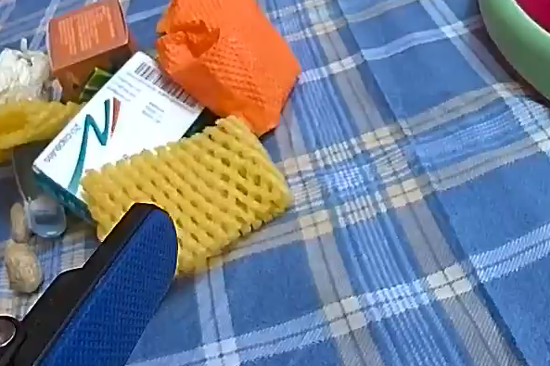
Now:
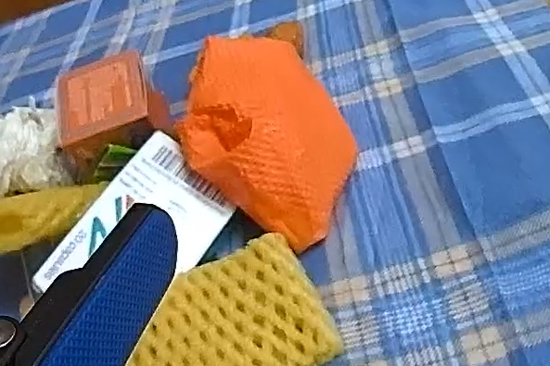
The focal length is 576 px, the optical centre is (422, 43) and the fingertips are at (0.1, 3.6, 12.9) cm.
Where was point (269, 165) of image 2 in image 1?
[233, 65]
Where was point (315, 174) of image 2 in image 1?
[268, 81]
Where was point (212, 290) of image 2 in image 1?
[187, 157]
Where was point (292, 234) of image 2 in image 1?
[250, 122]
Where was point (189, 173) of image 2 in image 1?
[166, 81]
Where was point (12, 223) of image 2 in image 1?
[15, 121]
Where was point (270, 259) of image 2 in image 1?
[233, 132]
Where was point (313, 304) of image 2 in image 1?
[268, 165]
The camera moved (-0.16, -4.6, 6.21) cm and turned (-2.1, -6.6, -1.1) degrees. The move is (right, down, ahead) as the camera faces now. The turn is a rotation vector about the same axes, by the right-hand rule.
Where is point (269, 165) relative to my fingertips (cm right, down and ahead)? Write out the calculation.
Match in image 1: (233, 65)
Lens distortion: small
Corrected for the turn = (233, 65) rotated by (2.1, 6.6, 1.1) degrees = (304, 41)
Parallax in y = 41 - 165 = -124 px
Pixels from centre = 41 - 43 = -2 px
Depth = (focal length * move down - pixels from centre * move ahead) / parallax = (576 * (-4.6) - (-2) * 6.21) / (-124) = (-2649.6 - (-12.42)) / (-124) = -2637.18 / (-124) = 21.3 cm
Right of the camera ~ -5.9 cm
Down from the camera ~ 4.7 cm
From the fingertips = (right, down, depth) - fingertips = (-5.9, 4.7, 21.3) - (0.1, 3.6, 12.9) = (-6.0, 1.1, 8.4) cm
Between the fingers? no
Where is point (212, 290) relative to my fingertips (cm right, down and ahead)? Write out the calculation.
Match in image 1: (187, 157)
Lens distortion: too large to triangulate
Depth by eye ~ 17.4 cm
Right of the camera ~ -7.1 cm
Down from the camera ~ 8.4 cm
From the fingertips = (right, down, depth) - fingertips = (-7.1, 8.4, 17.4) - (0.1, 3.6, 12.9) = (-7.2, 4.8, 4.5) cm
Between the fingers? no
